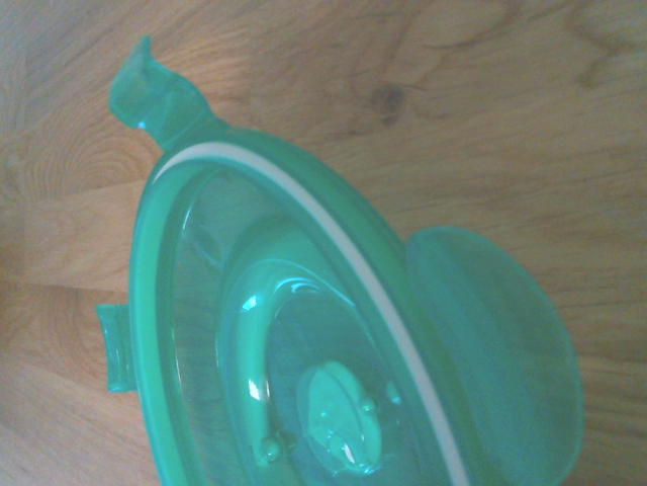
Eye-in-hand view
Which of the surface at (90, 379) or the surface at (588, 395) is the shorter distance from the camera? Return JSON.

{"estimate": "surface at (588, 395)"}

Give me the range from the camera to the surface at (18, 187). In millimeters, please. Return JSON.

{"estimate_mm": 406}

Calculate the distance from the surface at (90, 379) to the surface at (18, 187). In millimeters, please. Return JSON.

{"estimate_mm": 162}

